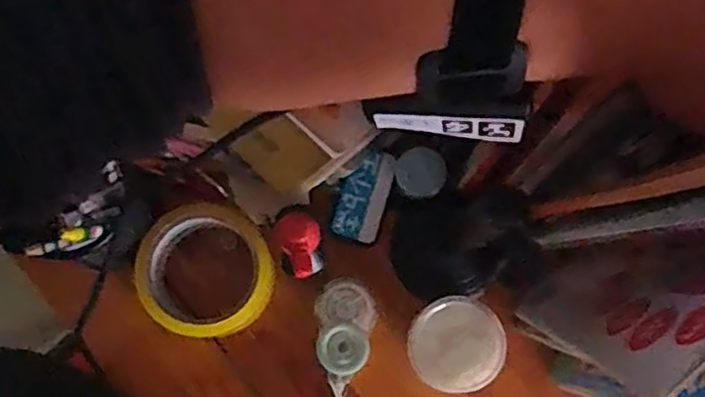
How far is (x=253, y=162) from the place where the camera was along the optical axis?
0.490 metres

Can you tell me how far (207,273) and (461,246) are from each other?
0.203 metres

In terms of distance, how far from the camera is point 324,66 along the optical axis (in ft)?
0.736

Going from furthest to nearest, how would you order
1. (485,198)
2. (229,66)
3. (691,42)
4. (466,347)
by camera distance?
1. (485,198)
2. (466,347)
3. (691,42)
4. (229,66)

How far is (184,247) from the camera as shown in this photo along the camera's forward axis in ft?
1.718

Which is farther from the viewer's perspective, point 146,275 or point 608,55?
point 146,275

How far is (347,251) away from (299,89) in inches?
12.37

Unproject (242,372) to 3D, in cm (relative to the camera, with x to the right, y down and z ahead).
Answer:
(-8.5, 13.4, 50.9)

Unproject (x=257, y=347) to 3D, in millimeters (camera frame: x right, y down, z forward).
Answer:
(-74, 116, 513)

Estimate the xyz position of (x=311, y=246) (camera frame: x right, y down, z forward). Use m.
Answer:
(-0.027, 0.032, 0.435)

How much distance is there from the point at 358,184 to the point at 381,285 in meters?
0.084

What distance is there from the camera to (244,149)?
1.593 feet

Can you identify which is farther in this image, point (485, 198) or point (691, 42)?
point (485, 198)

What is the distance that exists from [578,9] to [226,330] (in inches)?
14.89

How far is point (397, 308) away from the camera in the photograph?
52.2 centimetres

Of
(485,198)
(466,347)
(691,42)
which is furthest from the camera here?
(485,198)

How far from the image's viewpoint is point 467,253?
510 millimetres

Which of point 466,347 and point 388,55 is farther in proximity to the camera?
point 466,347

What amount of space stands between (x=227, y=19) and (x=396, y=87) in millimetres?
64

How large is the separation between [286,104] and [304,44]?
0.023 meters

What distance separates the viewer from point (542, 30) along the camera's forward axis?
21.2 cm

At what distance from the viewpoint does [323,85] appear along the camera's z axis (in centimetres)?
23.0

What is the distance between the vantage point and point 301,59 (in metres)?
0.221
